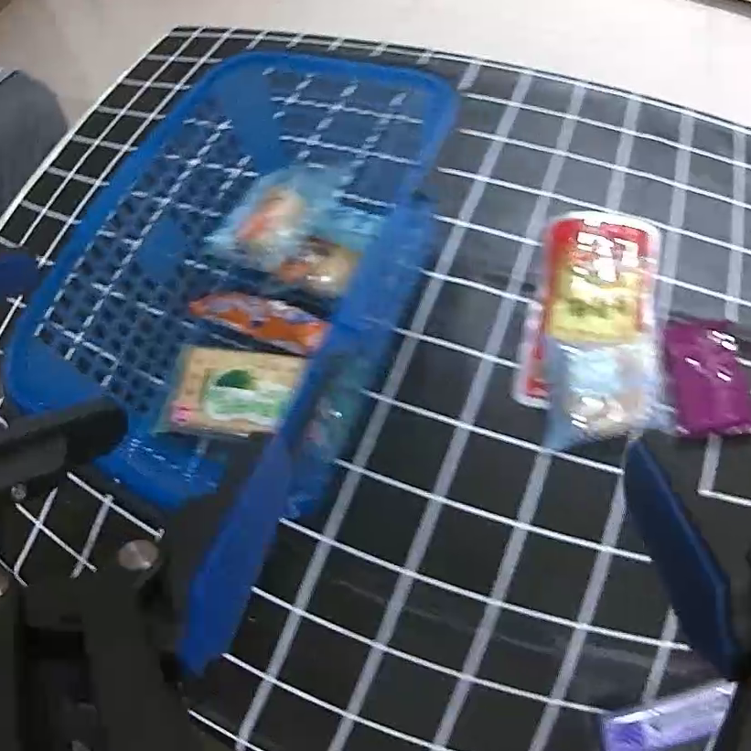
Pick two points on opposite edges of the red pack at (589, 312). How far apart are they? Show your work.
Actual span ≈ 8.3 cm
Opposite edges: (532, 301), (653, 325)
Span in the image = √((653 − 532)² + (325 − 301)²) = 123 px
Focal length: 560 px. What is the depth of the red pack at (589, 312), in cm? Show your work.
Distance = focal length × actual span / span in the image = 560 × 8.3 / 123 = 37.8 cm
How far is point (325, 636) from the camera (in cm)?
26.6
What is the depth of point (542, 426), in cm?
32.7
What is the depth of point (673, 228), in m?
0.398
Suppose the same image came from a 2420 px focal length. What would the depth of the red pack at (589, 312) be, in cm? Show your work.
Distance = focal length × actual span / span in the image = 2420 × 8.3 / 123 = 163.3 cm
